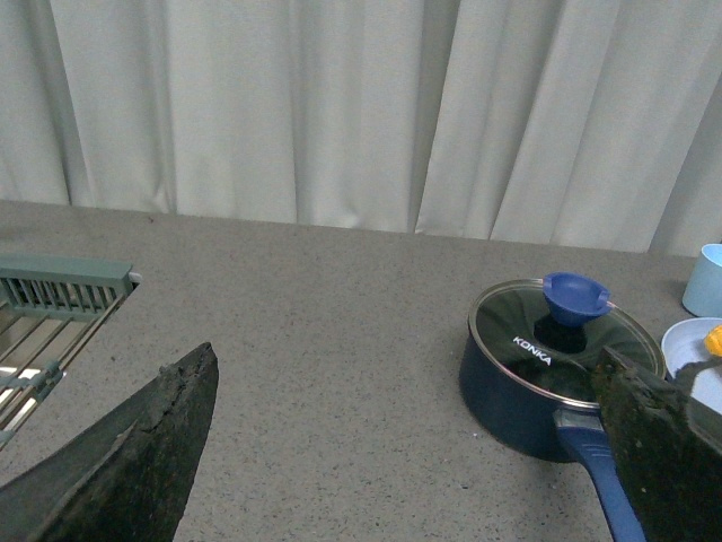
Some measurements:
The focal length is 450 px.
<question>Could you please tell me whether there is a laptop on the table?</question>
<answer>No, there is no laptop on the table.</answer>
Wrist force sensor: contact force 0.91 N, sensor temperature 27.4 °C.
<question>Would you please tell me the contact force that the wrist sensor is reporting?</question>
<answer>The wrist sensor is reporting a contact force of 0.91 N.</answer>
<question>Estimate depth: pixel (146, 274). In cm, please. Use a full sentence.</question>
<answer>From the viewpoint of this photo, pixel (146, 274) is 60.8 cm away.</answer>
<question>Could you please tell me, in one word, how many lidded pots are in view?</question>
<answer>One</answer>
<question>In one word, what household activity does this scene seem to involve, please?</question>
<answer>Cooking</answer>
